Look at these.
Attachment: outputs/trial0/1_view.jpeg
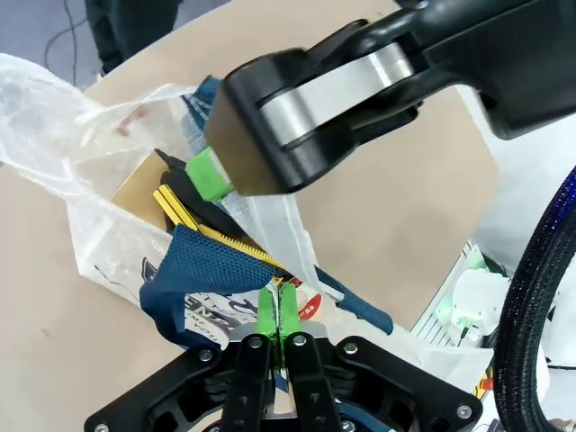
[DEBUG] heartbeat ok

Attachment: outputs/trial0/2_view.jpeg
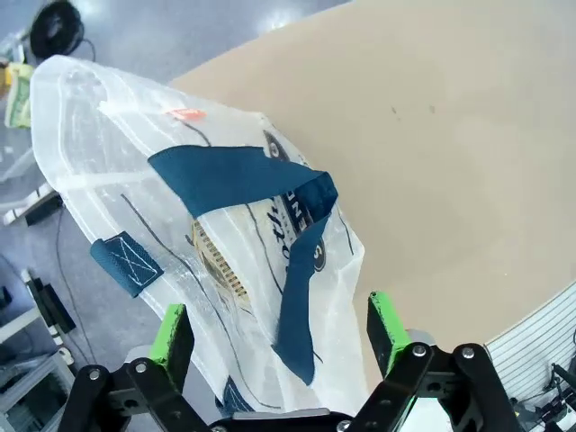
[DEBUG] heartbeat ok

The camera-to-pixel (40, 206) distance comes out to 123 cm.
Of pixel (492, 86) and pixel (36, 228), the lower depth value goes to pixel (492, 86).
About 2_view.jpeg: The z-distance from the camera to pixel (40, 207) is 123 cm.
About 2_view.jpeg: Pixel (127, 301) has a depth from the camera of 137 cm.
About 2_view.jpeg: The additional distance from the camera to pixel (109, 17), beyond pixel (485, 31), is 69 cm.
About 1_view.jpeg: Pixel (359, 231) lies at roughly 48 cm from the camera.
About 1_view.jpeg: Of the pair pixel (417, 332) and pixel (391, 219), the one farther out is pixel (417, 332).
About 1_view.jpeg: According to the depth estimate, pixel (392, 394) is 9 cm from the camera.
